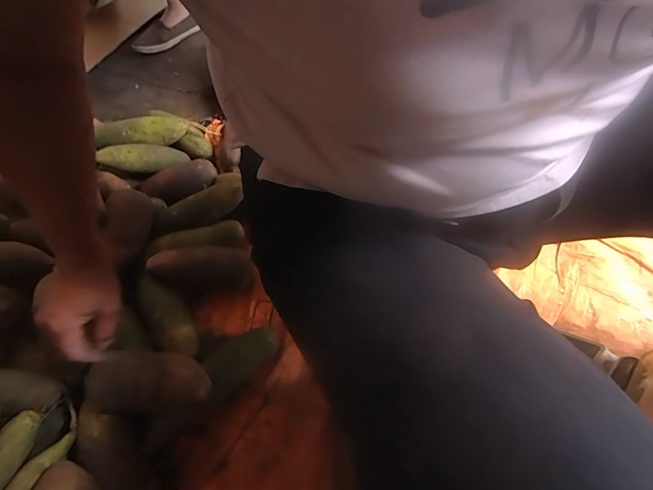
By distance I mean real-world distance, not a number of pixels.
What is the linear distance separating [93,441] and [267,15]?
541 mm

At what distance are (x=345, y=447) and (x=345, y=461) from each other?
17 millimetres

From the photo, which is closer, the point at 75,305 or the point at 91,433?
the point at 75,305

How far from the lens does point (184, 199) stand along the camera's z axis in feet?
2.262

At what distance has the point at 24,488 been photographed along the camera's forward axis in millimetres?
433

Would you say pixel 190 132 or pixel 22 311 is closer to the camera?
pixel 22 311

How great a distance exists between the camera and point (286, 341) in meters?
0.597

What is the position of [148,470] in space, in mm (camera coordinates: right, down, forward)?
(-230, 293, 493)

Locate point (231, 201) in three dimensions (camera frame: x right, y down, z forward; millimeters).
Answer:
(-170, -77, 682)

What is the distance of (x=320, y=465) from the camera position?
521 mm

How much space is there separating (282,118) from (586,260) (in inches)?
26.17

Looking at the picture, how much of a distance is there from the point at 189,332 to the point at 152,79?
2.475 feet

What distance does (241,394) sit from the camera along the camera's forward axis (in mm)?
555

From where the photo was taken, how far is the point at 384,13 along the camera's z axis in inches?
5.53

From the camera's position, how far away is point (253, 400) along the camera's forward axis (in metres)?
0.555

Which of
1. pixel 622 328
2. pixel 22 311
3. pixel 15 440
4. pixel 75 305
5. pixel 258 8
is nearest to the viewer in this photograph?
pixel 258 8

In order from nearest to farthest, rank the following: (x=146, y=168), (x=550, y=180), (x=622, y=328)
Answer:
1. (x=550, y=180)
2. (x=622, y=328)
3. (x=146, y=168)

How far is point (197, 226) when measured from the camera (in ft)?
2.208

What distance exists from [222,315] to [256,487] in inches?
10.26

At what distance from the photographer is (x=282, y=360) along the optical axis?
58.4 cm

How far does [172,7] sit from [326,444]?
1.129 meters

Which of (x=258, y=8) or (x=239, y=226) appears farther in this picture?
(x=239, y=226)

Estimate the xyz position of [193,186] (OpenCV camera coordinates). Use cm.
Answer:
(-25.6, -11.3, 73.0)
